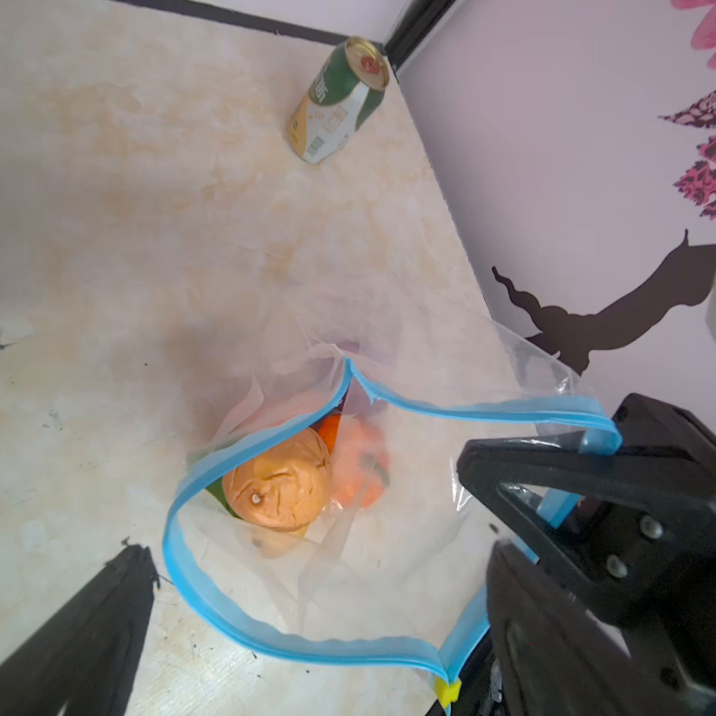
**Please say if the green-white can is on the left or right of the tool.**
Right.

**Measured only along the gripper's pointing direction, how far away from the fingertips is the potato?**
Around 129 mm.

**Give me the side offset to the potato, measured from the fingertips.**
Left: 24 mm.

